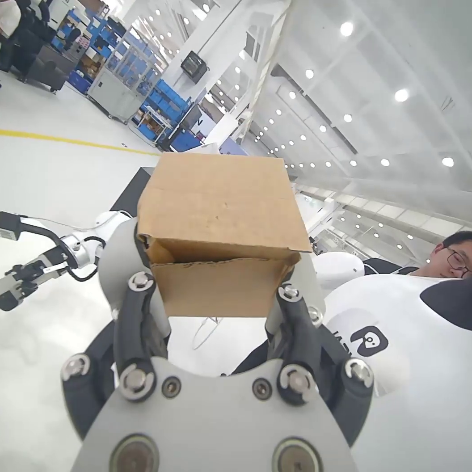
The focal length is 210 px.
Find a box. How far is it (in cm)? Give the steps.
Position in the image: (222, 230)
Edges: (138, 235), (307, 235)
Apparent size = 307 - 138 = 169 px
True size ~ 7.9 cm
Depth = focal length * true size / apparent size = 210 * 7.9 / 169 = 9.8 cm
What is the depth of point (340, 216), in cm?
769.6
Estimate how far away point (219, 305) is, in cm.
12.4
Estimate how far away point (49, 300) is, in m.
0.553
